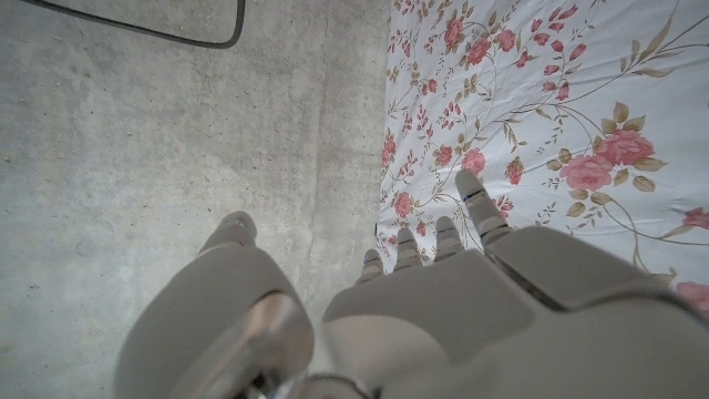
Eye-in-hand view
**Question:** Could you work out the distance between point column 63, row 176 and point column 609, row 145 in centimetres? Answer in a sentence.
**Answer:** My estimate is 110.9 cm.

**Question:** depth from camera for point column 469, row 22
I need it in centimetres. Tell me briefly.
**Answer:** 56.0 cm or so.

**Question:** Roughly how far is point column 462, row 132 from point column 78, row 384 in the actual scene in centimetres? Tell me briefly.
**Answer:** Roughly 124.7 cm in a straight line.

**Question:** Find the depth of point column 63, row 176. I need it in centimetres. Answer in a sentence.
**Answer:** That's 60.6 cm.

